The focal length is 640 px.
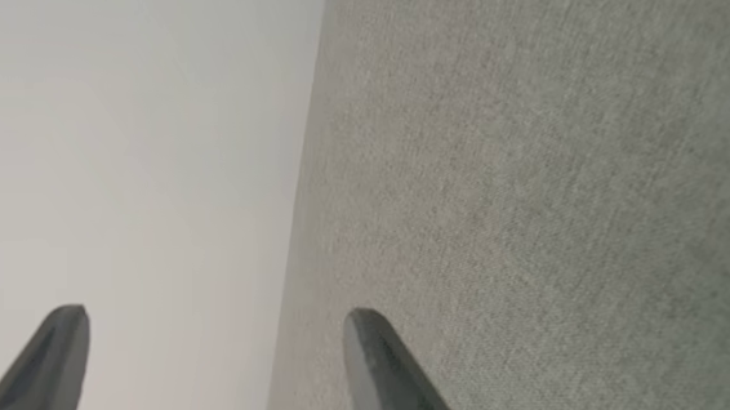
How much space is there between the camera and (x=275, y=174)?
566 mm

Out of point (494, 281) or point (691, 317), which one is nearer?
point (691, 317)

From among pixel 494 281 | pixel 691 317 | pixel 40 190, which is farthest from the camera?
pixel 40 190

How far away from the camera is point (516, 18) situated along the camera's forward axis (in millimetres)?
198

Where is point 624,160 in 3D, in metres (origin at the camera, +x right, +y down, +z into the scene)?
(0.058, -0.010, 0.163)

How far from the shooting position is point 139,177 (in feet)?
1.732

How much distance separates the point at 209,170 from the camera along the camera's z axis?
0.546 m

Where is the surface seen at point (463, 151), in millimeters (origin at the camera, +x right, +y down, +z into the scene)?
(31, -18, 227)

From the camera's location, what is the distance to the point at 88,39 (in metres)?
0.472

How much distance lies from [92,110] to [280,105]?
159 millimetres

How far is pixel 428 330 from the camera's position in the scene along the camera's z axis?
0.833 feet

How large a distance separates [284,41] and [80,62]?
0.546ft

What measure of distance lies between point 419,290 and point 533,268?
73mm

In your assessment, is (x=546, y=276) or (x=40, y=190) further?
(x=40, y=190)

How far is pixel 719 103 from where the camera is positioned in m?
0.141

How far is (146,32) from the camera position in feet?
1.590

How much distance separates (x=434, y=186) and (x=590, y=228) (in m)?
0.080

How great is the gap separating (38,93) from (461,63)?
38.5cm

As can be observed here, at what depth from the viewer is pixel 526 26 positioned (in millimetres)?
194

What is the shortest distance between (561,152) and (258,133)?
1.289ft

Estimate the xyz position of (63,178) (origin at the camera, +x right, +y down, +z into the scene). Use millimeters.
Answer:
(-255, -23, 506)

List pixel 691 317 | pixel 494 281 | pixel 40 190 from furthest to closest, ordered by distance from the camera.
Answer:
pixel 40 190 > pixel 494 281 > pixel 691 317
